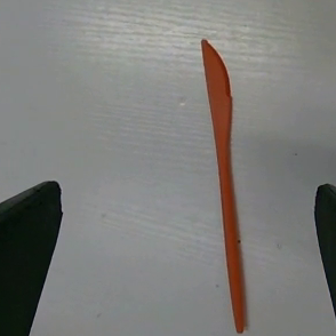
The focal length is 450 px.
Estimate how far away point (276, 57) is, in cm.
26.0
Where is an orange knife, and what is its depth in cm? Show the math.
Position in the image: (222, 152)
Edges: (213, 48), (246, 328)
Apparent size = sqrt((246 - 213)**2 + (328 - 48)**2) = 282 px
Actual size ~ 18.2 cm
Depth = focal length * actual size / apparent size = 450 * 18.2 / 282 = 29.0 cm
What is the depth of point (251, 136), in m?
0.272
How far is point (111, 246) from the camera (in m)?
0.317
